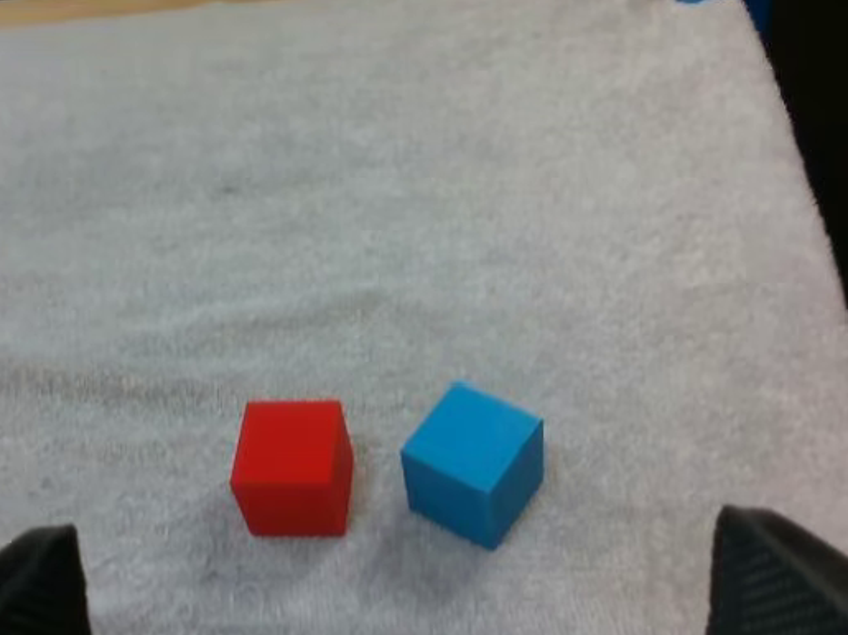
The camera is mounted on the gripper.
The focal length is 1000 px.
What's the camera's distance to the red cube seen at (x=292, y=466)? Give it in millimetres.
Somewhere near 377 millimetres.
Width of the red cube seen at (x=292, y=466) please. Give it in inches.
Something like 2.0 inches.
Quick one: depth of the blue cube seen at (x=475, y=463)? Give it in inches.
About 14.3 inches.
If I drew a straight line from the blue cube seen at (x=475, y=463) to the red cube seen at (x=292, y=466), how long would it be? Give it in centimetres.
About 6.8 centimetres.
